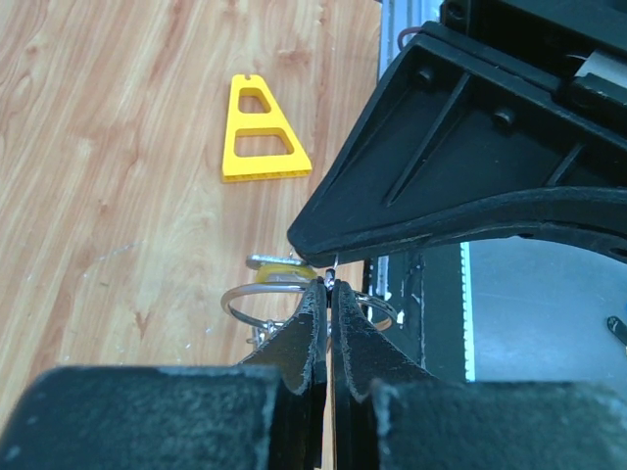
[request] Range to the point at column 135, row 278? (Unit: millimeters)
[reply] 384 millimeters
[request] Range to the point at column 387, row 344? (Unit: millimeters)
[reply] 91 millimeters
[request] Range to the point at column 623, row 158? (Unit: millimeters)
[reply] 108 millimeters
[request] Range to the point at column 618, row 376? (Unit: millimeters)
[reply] 509 millimeters
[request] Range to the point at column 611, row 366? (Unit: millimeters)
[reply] 512 millimeters
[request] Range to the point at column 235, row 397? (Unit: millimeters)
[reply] 33 millimeters
